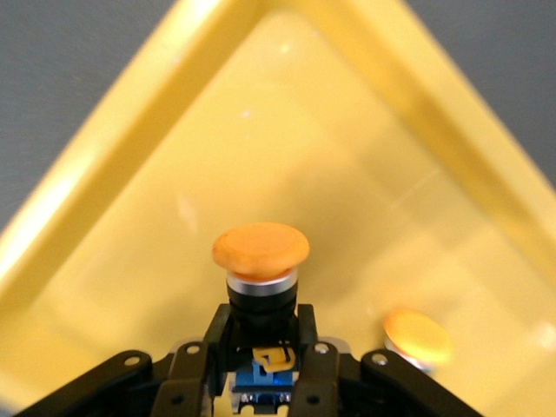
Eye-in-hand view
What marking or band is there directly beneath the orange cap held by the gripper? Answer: A shiny silver ring
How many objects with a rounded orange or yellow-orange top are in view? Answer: Two
What distance separates the spot at pixel (161, 54) from the camera? Give it in centimeters. Answer: approx. 13.0 centimeters
Which is nearest the camera out of the yellow button located at (261, 261) and the spot at pixel (368, 184)? Answer: the yellow button located at (261, 261)
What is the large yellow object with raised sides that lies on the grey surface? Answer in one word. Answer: Tray
